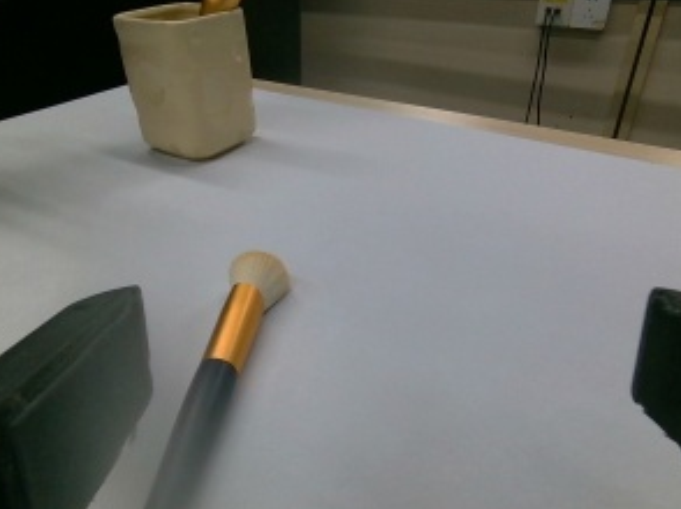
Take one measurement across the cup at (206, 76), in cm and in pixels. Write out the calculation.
Physical span ≈ 9.7 cm
Edges: (131, 93), (248, 67)
Apparent span = √((248 - 131)² + (93 - 67)²) = 120 px
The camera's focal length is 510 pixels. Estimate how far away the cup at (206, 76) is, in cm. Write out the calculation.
Depth = focal length · physical span / apparent span = 510 · 9.7 / 120 = 41.2 cm
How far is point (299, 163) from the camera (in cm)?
41.2
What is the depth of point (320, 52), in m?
1.714
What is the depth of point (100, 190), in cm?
38.1
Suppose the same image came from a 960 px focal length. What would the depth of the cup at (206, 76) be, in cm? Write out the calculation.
Depth = focal length · physical span / apparent span = 960 · 9.7 / 120 = 77.6 cm
